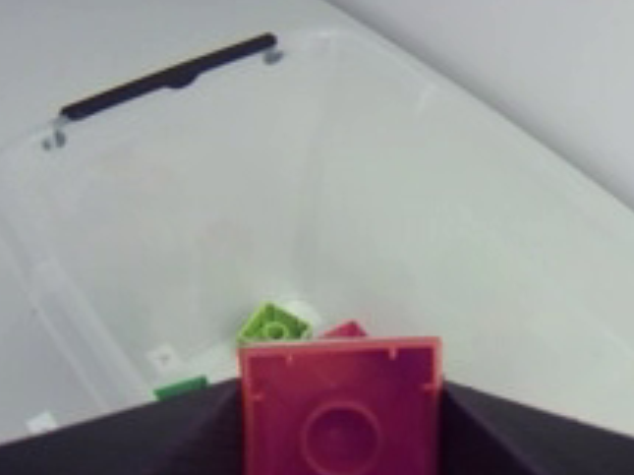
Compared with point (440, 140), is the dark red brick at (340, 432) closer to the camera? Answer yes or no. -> yes
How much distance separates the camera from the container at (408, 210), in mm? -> approximately 322 mm
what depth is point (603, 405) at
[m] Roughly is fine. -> approximately 0.27 m
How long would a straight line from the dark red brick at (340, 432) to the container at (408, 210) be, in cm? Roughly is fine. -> approximately 23 cm
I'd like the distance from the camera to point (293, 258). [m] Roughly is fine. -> approximately 0.40 m
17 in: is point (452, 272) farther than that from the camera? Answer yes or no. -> no
